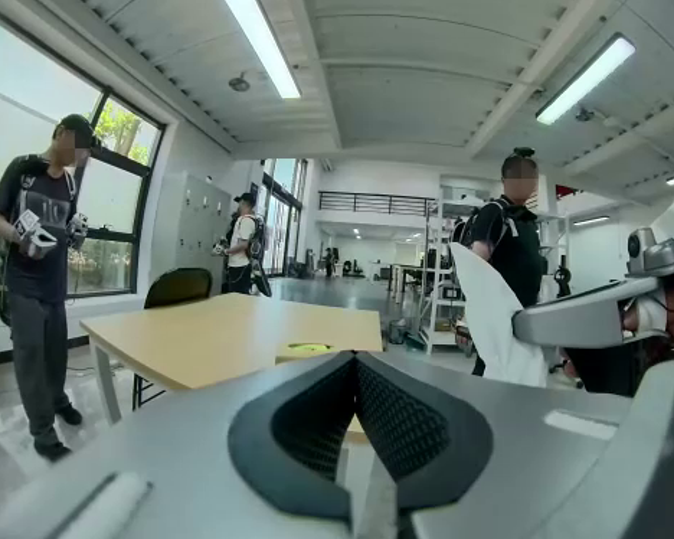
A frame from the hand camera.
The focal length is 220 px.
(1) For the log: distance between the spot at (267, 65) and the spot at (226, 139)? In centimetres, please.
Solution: Just about 207.7 centimetres.
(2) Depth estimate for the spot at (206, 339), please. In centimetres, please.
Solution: The spot at (206, 339) sits about 66.7 centimetres away.
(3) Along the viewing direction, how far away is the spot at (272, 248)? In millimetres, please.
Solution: Somewhere near 4626 millimetres.
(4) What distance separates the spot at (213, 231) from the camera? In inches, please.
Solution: About 101.9 inches.
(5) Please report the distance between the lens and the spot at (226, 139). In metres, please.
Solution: Maybe 2.884 metres.
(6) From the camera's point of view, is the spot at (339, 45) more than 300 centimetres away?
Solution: No
